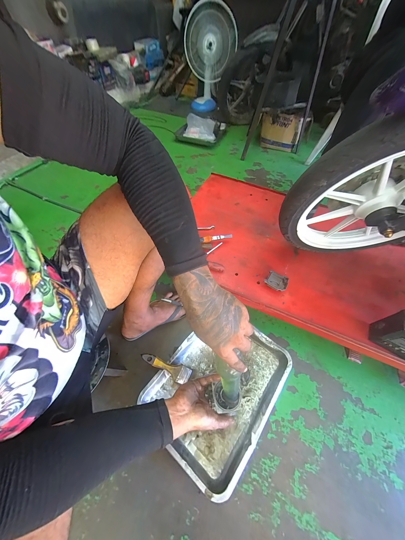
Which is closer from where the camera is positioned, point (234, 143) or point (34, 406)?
point (34, 406)

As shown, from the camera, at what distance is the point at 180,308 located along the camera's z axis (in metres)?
0.640

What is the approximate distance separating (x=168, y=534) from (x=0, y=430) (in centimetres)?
45.0

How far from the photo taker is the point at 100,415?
0.299 metres

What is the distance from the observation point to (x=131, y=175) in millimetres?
246

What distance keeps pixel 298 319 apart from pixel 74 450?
0.544m

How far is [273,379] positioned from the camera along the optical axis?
545 mm

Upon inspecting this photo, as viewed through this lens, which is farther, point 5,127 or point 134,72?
point 134,72

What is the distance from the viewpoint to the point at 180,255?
0.826 ft

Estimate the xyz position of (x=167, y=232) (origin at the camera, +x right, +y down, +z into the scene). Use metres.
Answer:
(-0.049, -0.053, 0.257)

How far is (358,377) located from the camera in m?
0.589

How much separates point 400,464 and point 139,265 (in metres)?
0.836

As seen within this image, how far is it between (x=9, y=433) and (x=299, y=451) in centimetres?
62.4

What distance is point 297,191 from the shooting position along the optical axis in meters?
0.428

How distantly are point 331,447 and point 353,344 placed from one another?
0.922 feet

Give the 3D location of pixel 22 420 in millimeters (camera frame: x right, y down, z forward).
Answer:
(-234, 195, 239)

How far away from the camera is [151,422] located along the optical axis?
310mm

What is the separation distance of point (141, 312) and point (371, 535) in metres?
0.743

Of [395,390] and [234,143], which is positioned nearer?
[395,390]

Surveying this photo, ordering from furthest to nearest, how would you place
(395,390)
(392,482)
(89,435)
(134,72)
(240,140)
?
(134,72), (240,140), (395,390), (392,482), (89,435)

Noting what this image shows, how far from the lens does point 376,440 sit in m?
0.505

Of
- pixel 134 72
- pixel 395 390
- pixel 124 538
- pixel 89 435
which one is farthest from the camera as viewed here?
pixel 134 72

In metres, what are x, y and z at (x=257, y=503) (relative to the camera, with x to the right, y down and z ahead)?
(0.129, 0.545, 0.430)
